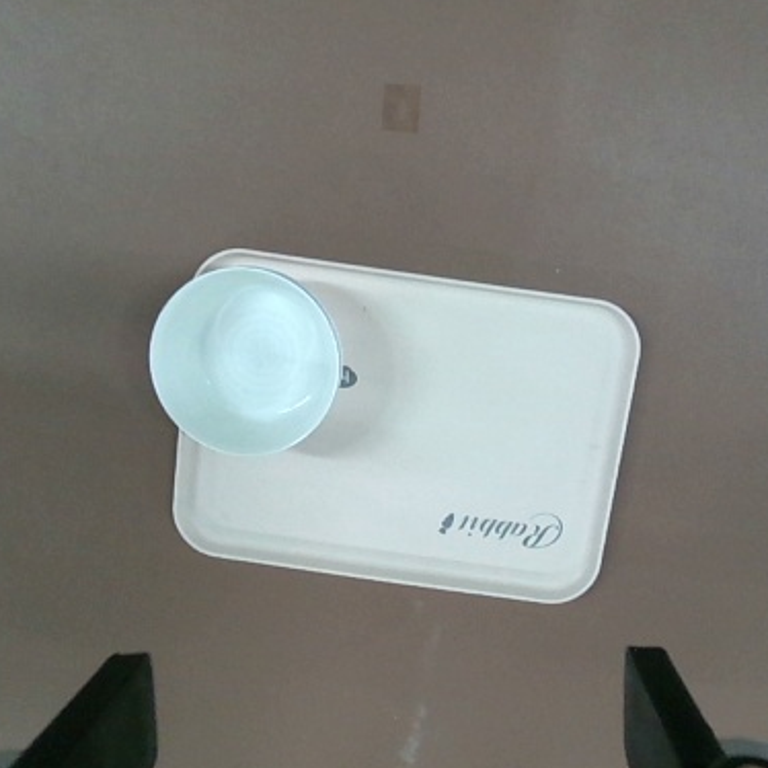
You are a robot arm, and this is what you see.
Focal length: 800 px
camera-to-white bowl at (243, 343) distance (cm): 53
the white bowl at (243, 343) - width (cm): 12
